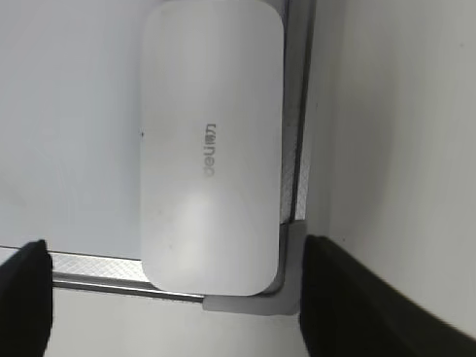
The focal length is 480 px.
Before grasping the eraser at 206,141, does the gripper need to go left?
nope

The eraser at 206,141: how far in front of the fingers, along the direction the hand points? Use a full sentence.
The fingertips would come level with the eraser at 206,141 after a forward move of 107 mm.

